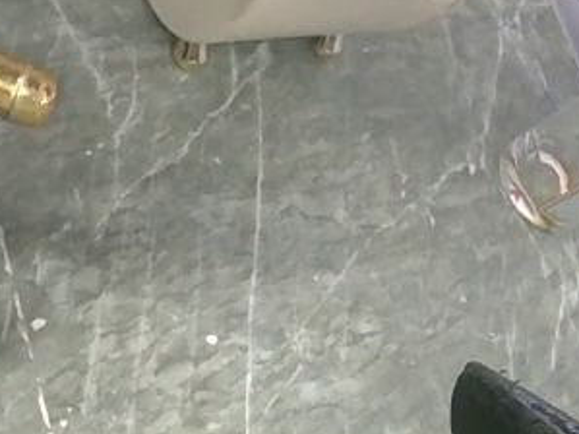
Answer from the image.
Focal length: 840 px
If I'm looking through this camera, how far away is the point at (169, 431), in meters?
I'd estimate 0.498 m.
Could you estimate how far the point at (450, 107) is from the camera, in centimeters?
Estimated at 73.7 cm.
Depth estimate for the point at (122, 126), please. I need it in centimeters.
56.5 cm or so.
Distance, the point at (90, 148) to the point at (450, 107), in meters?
Approximately 0.333 m.
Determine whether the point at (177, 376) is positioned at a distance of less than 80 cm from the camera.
Yes
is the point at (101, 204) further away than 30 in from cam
No
